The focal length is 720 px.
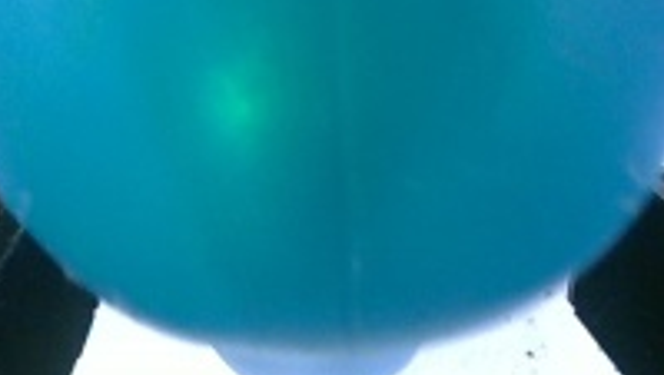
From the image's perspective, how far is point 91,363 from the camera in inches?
9.31

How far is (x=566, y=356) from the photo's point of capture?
0.246 meters

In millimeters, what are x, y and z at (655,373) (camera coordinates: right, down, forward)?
(32, 19, 77)

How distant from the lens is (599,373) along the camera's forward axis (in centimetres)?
24.5

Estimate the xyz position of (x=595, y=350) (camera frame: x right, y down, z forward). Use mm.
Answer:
(85, 53, 247)

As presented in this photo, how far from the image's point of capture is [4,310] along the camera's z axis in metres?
0.067

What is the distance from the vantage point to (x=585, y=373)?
24.5 cm

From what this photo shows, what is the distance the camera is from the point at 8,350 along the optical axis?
69 mm

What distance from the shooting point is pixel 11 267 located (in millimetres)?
69

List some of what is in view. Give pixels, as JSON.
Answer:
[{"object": "bottle", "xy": [303, 41]}]

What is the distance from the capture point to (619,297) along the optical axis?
0.273 feet
